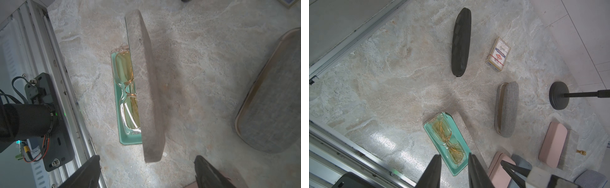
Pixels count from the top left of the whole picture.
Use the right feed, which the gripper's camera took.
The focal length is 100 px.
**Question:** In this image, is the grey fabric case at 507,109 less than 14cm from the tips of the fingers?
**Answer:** no

